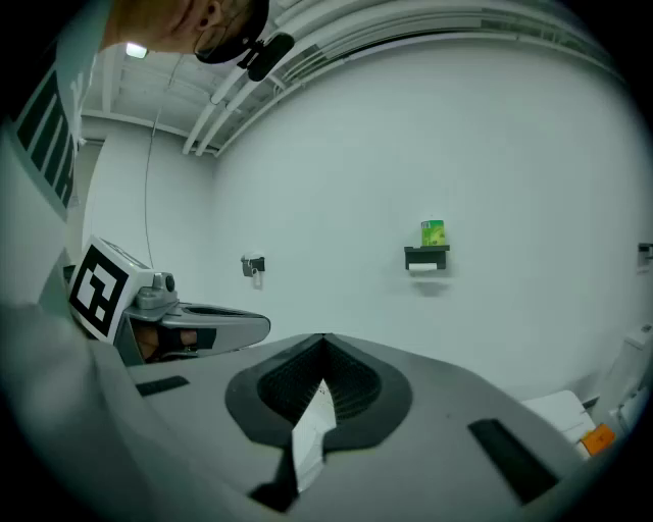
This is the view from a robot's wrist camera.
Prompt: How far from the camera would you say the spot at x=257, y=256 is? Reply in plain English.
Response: The spot at x=257, y=256 sits about 1.141 m away.

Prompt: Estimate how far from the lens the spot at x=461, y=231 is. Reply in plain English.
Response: About 0.501 m from the camera.

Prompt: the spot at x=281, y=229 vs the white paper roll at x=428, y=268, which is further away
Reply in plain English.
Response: It's the spot at x=281, y=229.

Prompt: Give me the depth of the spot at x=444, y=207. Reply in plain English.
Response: Approximately 0.533 m.

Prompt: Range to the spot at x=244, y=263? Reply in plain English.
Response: 1.151 m, roughly.

